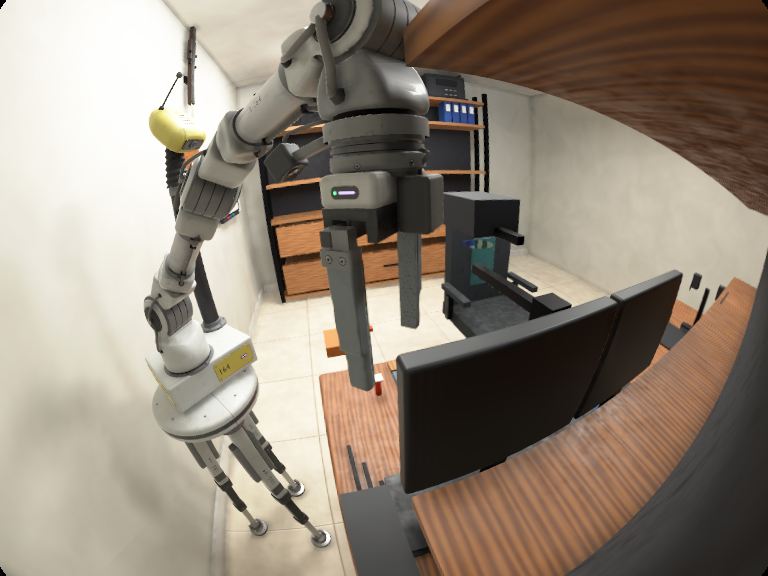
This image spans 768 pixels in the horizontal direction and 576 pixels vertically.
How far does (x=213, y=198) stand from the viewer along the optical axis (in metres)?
0.339

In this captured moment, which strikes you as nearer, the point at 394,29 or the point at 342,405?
the point at 394,29

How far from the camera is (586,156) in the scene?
9.303 feet

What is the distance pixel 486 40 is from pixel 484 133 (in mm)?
3717

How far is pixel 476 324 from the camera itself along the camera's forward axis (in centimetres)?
167.5

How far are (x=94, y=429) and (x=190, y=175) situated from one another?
833 millimetres

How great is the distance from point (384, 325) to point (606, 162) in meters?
3.367

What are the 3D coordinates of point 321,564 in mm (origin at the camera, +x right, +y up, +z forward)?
(-281, -1243, 836)

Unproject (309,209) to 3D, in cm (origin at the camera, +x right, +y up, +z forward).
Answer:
(-90.6, 95.5, 331.4)

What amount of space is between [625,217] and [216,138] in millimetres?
3870

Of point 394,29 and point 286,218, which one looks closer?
point 394,29

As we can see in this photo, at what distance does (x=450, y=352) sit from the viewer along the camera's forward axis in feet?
1.181

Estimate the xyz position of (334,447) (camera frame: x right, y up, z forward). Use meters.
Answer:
(-0.144, -0.465, 0.738)

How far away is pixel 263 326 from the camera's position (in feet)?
9.235

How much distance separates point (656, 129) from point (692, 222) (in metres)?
3.252

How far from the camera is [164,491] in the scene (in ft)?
2.184

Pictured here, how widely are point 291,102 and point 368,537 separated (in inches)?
28.99

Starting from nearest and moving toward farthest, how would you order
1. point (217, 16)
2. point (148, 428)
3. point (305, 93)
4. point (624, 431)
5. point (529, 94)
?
point (305, 93) → point (624, 431) → point (148, 428) → point (217, 16) → point (529, 94)

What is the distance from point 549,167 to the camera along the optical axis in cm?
355.7

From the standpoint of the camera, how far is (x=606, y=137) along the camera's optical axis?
2427mm

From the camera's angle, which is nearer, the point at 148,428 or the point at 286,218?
the point at 148,428

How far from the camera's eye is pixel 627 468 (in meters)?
0.264

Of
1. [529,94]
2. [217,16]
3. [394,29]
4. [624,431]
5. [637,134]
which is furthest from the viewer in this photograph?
[529,94]
